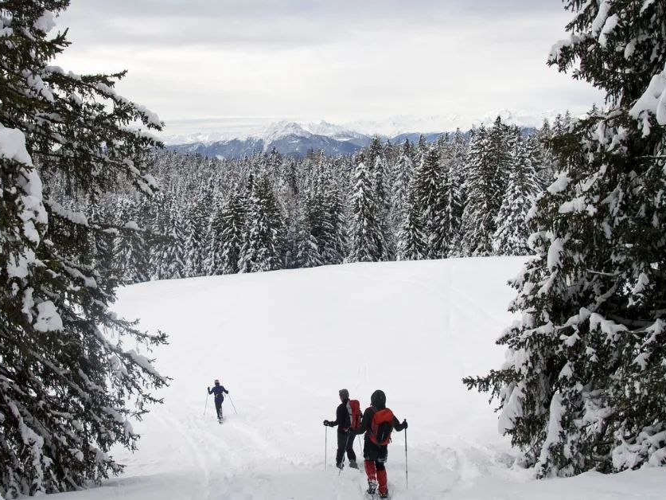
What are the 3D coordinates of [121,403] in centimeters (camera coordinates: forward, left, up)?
(893, 342, -247)

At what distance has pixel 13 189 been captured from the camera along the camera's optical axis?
4588 millimetres

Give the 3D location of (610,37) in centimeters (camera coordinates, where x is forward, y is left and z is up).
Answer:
(702, -337, 259)

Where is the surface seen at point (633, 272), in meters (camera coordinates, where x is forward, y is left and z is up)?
(7.14, -3.70, -0.28)

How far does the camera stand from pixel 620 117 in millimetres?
7079

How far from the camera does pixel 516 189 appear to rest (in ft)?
130

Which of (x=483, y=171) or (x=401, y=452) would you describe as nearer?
(x=401, y=452)

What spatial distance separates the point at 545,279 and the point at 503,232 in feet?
113

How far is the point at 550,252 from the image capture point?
7.54 metres

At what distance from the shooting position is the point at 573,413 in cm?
785

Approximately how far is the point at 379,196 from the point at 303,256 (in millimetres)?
10633

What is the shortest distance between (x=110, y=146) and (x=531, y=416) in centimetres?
727

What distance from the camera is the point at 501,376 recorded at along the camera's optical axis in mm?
8497

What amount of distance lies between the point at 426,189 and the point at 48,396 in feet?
145

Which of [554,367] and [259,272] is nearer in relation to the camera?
[554,367]

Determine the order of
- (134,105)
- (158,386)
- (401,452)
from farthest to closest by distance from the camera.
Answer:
(401,452), (158,386), (134,105)

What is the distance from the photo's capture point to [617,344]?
715 cm

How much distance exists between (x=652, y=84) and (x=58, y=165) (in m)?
7.59

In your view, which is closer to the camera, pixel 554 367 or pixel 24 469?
pixel 24 469

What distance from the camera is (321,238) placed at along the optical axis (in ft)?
192

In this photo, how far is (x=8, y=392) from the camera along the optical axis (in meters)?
6.70

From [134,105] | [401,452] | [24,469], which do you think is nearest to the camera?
[24,469]

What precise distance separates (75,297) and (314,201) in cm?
5064
